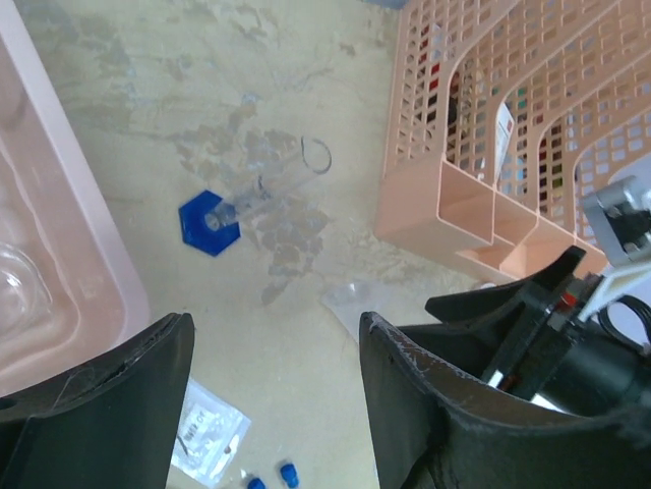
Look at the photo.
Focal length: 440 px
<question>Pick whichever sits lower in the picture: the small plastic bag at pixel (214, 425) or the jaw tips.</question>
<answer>The small plastic bag at pixel (214, 425)</answer>
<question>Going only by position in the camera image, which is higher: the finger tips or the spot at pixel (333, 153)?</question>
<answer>The spot at pixel (333, 153)</answer>
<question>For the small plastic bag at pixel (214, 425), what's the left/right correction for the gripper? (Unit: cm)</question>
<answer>Left: 5.9 centimeters</answer>
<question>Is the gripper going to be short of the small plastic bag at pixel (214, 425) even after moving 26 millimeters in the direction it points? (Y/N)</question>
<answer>Y</answer>
